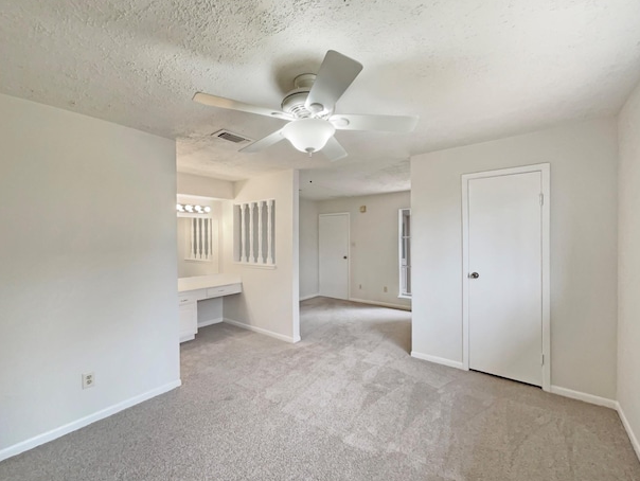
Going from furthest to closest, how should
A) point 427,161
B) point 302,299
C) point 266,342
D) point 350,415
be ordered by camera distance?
point 302,299 > point 266,342 > point 427,161 > point 350,415

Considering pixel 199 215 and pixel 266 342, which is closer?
pixel 266 342

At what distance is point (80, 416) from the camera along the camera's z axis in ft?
6.85

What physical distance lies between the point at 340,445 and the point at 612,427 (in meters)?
1.90

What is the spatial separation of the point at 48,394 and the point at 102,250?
101 centimetres

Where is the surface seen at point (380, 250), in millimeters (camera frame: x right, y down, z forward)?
(1253, 207, 5938)

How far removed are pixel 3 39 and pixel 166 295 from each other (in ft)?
6.27

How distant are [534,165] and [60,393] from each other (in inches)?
160

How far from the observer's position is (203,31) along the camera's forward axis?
126cm

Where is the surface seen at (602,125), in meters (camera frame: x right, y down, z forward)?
(2.19, -0.89, 2.24)

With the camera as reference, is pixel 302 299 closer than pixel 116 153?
No

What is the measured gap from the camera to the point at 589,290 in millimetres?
2305

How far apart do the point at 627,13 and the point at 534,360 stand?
2.50 meters

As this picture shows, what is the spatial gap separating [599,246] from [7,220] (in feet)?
13.7

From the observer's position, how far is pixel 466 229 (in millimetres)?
2857

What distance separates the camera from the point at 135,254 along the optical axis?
239cm

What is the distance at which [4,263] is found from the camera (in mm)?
1796

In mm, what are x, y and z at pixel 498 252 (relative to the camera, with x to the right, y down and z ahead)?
(1670, 114, 2701)

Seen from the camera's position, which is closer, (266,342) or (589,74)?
(589,74)

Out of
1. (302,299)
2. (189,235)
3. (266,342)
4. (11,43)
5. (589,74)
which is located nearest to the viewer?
(11,43)

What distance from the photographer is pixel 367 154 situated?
3.09 meters

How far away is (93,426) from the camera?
82.1 inches

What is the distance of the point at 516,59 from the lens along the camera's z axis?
1468mm
